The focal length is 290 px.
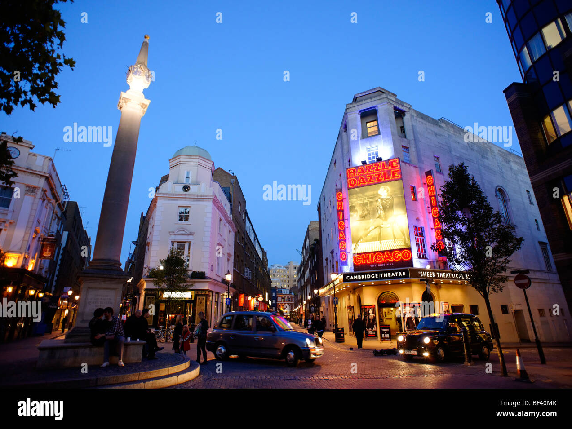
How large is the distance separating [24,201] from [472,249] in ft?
107

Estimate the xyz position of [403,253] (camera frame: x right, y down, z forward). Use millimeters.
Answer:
(9195, 3041, 22195)

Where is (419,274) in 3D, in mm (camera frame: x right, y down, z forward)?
(9726, 4375, 20708)

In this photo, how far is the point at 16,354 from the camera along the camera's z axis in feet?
38.5

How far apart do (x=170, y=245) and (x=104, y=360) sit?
71.1 feet

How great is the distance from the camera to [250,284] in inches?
2206

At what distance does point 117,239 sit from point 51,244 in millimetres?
21911

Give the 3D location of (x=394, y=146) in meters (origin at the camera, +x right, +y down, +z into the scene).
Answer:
(9.62, -6.07, 25.25)

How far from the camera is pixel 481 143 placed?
1266 inches

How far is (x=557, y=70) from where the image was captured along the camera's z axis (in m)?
16.1

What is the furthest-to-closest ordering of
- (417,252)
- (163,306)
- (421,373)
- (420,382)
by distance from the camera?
(163,306), (417,252), (421,373), (420,382)

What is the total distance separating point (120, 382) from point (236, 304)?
124 feet

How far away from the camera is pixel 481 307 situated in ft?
79.2

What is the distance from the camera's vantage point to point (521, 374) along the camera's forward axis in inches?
333

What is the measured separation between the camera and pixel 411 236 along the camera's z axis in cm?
2261

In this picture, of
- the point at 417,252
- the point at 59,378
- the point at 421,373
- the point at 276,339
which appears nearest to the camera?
the point at 59,378

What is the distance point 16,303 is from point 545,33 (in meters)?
40.2

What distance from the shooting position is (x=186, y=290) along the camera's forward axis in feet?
77.7

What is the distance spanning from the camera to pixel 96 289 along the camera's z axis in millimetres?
8769
